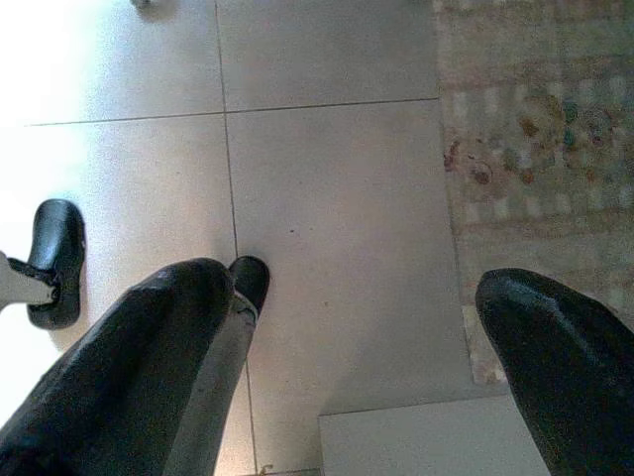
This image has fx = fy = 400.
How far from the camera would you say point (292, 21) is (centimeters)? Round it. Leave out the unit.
61
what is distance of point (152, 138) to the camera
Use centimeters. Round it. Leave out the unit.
61
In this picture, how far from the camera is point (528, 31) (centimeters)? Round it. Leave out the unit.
64
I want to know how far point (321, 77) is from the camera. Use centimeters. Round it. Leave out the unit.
62
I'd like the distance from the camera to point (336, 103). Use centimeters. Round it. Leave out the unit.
63
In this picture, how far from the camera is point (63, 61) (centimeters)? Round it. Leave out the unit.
60
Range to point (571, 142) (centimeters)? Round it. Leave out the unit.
66
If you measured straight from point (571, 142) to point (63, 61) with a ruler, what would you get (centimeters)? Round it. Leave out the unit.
81
